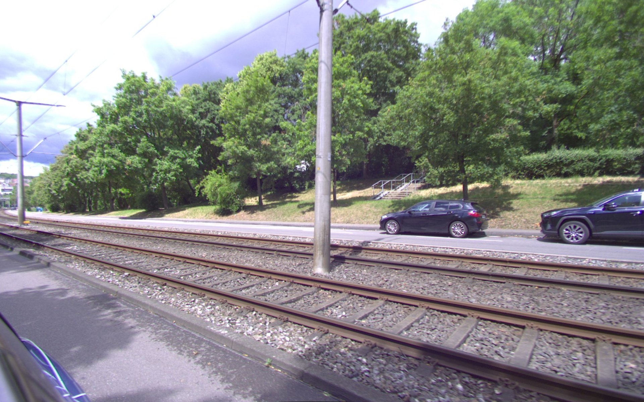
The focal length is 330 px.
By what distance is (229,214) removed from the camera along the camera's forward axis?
2802cm

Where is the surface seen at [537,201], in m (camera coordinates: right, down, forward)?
(10.51, 0.07, 15.93)

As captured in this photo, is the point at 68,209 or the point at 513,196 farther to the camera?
the point at 68,209

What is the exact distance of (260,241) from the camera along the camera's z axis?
40.2 ft

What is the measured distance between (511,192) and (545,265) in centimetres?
1548

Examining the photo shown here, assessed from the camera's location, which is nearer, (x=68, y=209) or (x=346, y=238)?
(x=346, y=238)

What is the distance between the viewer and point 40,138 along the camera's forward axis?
28.8 metres

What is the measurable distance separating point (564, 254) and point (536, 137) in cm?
2065

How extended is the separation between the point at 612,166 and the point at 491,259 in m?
17.4

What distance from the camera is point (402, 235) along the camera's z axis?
530 inches

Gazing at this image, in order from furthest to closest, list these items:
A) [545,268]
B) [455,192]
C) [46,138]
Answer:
[46,138], [455,192], [545,268]

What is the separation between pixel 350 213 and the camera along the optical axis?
21.0 meters

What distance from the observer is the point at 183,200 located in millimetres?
55774

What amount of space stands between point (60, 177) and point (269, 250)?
174 feet

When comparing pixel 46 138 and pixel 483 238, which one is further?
pixel 46 138

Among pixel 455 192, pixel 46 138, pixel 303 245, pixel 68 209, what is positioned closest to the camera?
pixel 303 245

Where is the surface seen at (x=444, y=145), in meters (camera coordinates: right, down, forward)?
(5.71, -2.38, 15.03)

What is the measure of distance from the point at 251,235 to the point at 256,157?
1696cm

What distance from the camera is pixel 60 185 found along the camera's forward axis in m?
49.4

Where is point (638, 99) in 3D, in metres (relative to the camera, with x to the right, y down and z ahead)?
(11.63, -3.51, 12.10)

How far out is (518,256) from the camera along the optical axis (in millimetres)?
7637

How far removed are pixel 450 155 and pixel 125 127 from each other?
30114 mm

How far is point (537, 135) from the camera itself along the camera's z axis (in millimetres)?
24213
